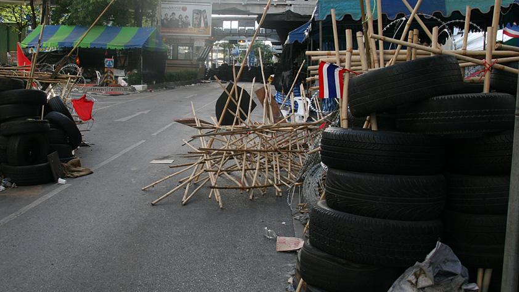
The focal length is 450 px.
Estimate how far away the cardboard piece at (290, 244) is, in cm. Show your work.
Edge pixels: (276, 243), (303, 244)
Actual span ≈ 28.5 cm
Span in pixels = √((303 - 276)² + (244 - 243)²) = 27 px
Distance from the camera = focal length · actual span / span in pixels = 450 · 28.5 / 27 = 475.0 cm
